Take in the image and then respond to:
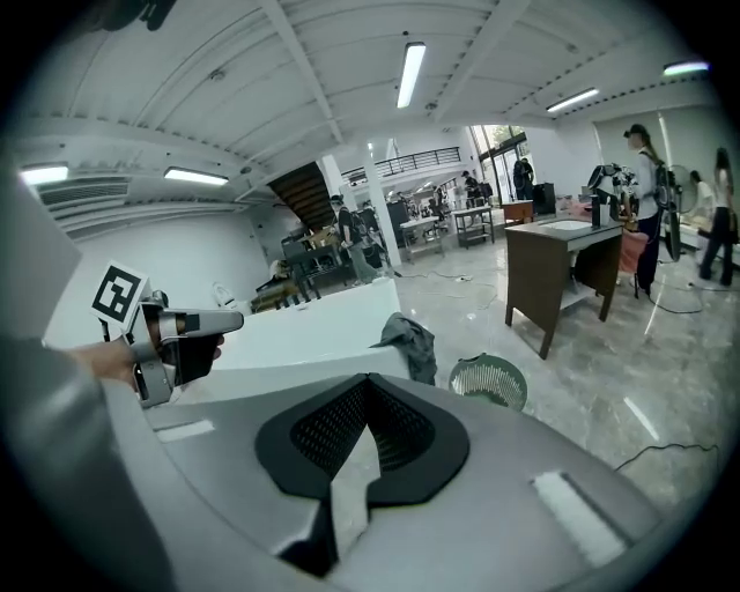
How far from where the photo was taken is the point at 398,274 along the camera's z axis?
117.33 inches

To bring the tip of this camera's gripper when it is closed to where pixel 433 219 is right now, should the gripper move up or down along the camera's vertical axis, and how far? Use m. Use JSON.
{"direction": "up", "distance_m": 1.390}

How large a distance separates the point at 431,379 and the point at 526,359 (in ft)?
2.367

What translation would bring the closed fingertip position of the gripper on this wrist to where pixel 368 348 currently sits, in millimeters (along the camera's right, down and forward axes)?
(-4, 161, 525)

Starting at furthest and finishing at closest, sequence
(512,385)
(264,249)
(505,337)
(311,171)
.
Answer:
(264,249)
(311,171)
(505,337)
(512,385)

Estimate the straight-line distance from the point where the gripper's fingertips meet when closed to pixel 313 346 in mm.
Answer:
726

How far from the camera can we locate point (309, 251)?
3.254 meters

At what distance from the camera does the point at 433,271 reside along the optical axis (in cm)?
266.2

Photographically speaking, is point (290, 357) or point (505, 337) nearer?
point (290, 357)

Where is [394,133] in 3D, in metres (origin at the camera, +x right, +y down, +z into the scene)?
(0.453, -3.027, 2.674)

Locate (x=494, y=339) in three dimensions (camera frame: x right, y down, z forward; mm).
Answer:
(901, 354, 1105)

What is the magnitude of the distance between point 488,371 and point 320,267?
3447mm

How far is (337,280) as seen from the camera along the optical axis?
368.0cm

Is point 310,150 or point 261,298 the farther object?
point 261,298

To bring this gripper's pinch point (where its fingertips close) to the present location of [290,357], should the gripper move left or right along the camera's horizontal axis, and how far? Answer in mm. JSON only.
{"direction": "left", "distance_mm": 348}

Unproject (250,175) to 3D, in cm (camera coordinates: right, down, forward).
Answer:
(-249.1, -239.1, 278.9)

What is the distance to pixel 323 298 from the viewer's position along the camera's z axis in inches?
51.81

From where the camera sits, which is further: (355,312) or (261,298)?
(261,298)

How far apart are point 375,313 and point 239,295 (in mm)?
4131

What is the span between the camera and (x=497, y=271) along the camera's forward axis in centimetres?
200.5

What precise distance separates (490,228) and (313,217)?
4397 mm

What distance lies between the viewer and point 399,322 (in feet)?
2.059

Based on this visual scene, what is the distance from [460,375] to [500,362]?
0.193 m

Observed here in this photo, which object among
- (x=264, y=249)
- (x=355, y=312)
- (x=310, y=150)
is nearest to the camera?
(x=355, y=312)

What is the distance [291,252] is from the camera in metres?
3.682

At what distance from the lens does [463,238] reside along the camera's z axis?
3296 mm

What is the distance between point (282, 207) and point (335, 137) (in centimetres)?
293.0
